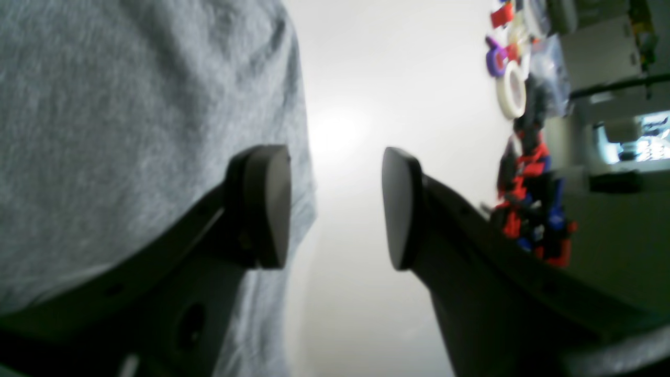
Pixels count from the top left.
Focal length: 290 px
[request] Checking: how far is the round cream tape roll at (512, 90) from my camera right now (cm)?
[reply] Its depth is about 61.2 cm.
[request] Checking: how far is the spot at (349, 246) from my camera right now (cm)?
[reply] Its depth is about 28.1 cm.
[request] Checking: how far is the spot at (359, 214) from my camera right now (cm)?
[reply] Its depth is about 29.3 cm.
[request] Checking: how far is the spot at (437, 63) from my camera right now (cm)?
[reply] Its depth is about 43.2 cm.
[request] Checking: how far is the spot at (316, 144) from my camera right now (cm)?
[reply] Its depth is about 25.9 cm.
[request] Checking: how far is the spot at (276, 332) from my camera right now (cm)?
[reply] Its depth is about 22.0 cm.
